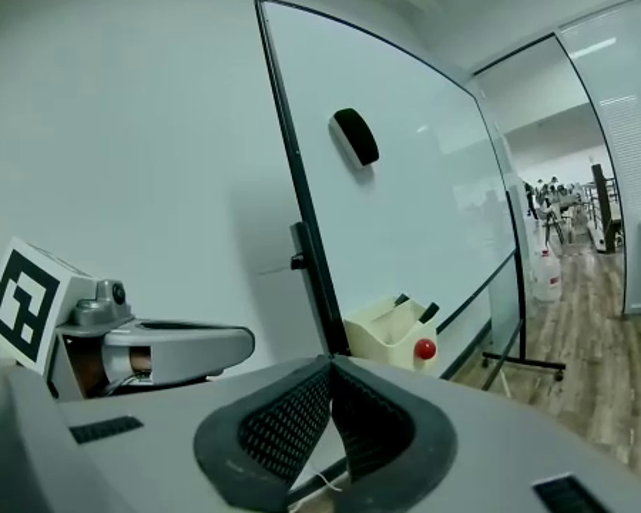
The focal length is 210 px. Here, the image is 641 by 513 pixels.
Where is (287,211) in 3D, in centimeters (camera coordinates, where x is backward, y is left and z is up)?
(-79.8, 12.7, 16.9)

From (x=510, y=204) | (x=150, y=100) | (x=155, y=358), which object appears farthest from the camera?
(x=510, y=204)

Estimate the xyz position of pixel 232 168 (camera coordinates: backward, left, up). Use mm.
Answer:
(-707, 315, 310)

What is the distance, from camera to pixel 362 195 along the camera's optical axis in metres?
0.39

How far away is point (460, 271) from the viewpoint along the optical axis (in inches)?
21.44

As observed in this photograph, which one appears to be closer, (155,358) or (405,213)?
(155,358)

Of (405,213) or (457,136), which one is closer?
(405,213)

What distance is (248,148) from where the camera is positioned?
73.1cm

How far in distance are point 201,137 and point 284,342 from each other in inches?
31.88

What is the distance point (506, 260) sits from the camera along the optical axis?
78.5 centimetres

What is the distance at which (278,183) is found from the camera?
0.78 m

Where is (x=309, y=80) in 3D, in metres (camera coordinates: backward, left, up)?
(-0.346, 0.024, 0.342)

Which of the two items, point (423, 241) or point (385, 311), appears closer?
point (385, 311)

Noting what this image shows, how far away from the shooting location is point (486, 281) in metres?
0.65

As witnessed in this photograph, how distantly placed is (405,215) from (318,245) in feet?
0.75

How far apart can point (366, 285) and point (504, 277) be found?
1.27 metres

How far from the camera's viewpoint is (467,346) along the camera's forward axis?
146.6cm

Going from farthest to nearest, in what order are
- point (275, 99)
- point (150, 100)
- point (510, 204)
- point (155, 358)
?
1. point (510, 204)
2. point (150, 100)
3. point (275, 99)
4. point (155, 358)

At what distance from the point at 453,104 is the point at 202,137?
3.216 ft

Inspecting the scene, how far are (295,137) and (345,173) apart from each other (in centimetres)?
10.7

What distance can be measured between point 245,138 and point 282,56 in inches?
18.11

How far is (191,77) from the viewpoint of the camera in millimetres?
625

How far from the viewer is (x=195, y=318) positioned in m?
0.65
